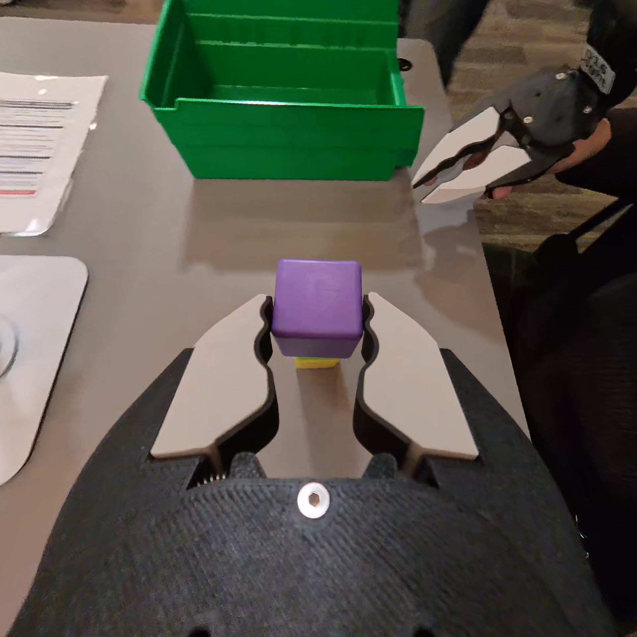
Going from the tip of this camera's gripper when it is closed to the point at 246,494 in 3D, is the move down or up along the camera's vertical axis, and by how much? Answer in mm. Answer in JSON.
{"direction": "down", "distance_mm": 43}

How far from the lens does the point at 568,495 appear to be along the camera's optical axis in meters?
0.281

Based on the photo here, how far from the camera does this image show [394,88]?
355 mm

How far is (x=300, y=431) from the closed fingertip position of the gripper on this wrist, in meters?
0.165

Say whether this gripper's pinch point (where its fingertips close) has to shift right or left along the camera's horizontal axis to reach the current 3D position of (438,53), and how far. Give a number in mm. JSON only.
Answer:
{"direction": "right", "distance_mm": 319}

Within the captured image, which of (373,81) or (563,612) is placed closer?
(563,612)

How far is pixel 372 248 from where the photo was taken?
0.331 meters

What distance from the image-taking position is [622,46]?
0.591ft

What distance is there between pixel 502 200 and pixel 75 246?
5.319ft

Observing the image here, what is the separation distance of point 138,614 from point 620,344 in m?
0.371

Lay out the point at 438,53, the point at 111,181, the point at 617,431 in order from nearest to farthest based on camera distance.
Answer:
the point at 617,431 → the point at 111,181 → the point at 438,53

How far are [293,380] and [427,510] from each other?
23.1 centimetres

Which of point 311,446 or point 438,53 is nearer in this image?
point 311,446

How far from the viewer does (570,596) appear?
42mm

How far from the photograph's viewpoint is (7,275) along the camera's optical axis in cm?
29.3

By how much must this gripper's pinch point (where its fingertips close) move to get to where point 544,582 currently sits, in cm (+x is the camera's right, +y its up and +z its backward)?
(3.8, -5.2, 10.1)

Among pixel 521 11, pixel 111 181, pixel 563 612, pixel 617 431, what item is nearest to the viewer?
pixel 563 612

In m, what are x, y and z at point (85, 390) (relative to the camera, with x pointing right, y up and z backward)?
(-0.227, -0.070, -0.261)

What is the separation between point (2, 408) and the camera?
24.8 cm

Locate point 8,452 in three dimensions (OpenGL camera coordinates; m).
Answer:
(-0.275, -0.118, -0.237)

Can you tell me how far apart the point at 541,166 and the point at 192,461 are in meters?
0.335

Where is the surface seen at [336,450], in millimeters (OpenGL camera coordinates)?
(17, -125, -254)

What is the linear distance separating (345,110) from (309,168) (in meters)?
0.084

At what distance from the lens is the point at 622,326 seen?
0.821ft

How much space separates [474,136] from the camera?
0.258 meters

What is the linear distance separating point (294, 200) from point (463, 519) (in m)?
0.362

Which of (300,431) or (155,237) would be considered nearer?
(300,431)
